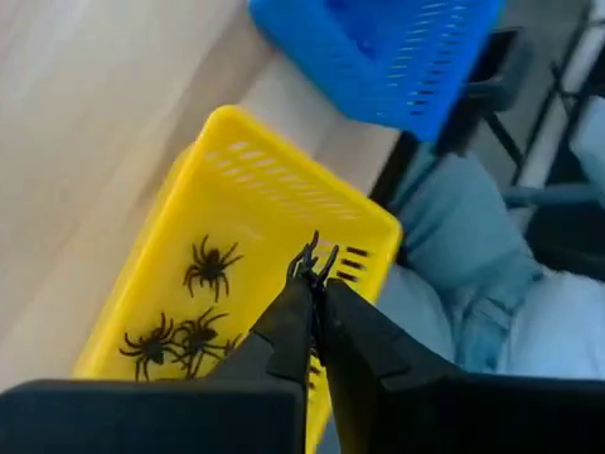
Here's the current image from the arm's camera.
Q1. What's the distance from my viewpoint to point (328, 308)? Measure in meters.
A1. Looks like 0.086 m.

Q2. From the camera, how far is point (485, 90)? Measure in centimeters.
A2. Point (485, 90) sits about 25.4 cm away.

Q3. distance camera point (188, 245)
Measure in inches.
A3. Roughly 7.9 in.

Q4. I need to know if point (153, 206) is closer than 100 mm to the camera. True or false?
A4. False

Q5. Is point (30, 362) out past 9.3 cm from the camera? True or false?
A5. True

